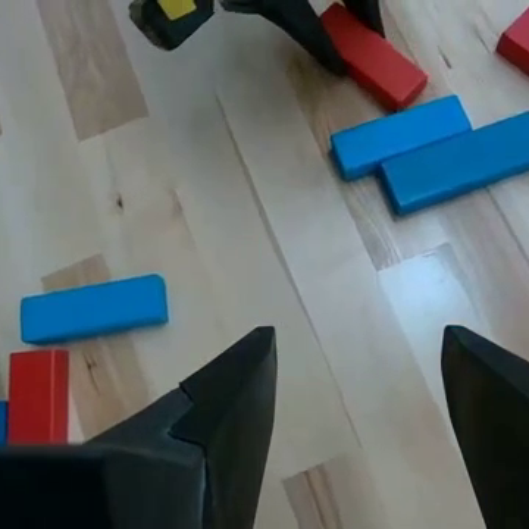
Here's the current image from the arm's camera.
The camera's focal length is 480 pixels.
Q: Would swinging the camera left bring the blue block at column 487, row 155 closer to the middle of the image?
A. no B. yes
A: A
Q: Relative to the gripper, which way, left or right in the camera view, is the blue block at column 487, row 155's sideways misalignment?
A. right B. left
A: A
